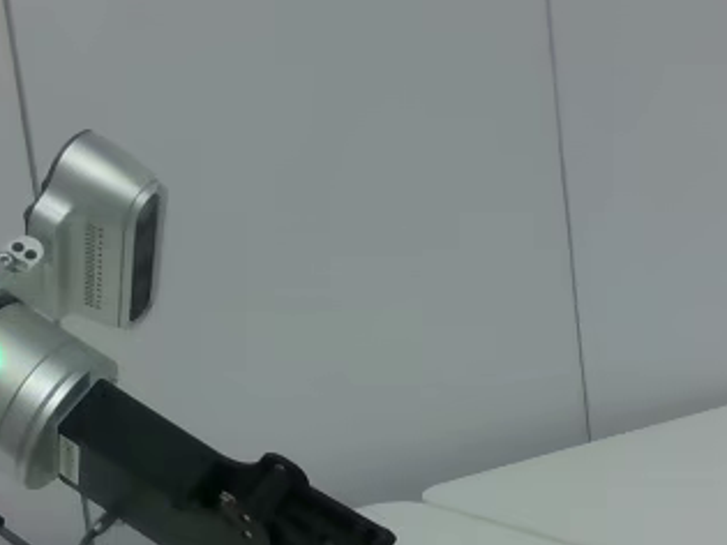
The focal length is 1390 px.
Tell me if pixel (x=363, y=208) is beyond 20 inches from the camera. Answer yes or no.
yes

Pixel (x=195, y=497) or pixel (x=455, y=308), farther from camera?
pixel (x=455, y=308)

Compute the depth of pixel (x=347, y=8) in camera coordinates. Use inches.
38.7 inches

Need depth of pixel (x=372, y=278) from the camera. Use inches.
39.5 inches

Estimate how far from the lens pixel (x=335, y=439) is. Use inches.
39.2 inches

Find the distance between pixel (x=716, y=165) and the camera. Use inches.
44.8 inches

